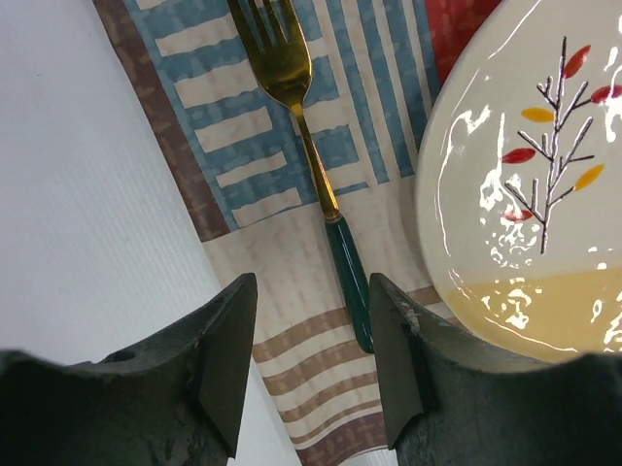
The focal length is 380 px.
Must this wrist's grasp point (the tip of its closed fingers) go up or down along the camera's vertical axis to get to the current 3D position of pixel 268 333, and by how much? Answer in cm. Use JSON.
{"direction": "down", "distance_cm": 3.4}

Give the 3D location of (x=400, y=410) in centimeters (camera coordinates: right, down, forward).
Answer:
(2.1, 4.4, 9.3)

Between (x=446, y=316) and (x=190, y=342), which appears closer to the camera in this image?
(x=190, y=342)

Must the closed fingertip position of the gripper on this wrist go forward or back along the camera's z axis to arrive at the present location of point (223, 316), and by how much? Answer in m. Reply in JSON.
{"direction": "back", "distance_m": 0.051}

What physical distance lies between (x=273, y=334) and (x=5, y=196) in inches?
5.84

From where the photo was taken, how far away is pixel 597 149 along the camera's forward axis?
0.159m

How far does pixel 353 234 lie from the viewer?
0.606 feet

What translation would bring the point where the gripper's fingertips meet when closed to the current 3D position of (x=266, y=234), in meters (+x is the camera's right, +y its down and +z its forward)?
(-0.022, -0.018, 0.033)

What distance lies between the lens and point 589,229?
6.84 inches

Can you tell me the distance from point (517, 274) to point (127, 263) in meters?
0.197

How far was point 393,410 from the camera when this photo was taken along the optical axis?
0.103 meters

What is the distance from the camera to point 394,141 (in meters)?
0.168

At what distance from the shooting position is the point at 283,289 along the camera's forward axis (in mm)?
194

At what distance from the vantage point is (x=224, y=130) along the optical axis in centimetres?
16.2

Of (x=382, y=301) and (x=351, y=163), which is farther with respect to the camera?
(x=351, y=163)

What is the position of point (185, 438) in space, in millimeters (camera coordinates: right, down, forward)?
(-24, 37, 68)

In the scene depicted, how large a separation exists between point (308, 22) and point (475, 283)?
0.141 metres

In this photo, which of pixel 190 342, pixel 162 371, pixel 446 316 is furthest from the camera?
pixel 446 316

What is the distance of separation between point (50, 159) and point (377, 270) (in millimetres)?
165

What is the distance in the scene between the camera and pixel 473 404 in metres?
0.052

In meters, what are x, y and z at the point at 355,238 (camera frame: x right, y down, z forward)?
(0.019, 0.003, 0.186)

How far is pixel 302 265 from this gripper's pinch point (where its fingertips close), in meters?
0.042

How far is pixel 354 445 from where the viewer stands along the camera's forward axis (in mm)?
239

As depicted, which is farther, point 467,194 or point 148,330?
point 148,330

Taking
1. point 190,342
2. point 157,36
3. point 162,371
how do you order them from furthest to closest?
point 157,36 > point 190,342 > point 162,371

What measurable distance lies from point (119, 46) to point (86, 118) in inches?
1.56

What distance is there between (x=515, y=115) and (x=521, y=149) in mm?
15
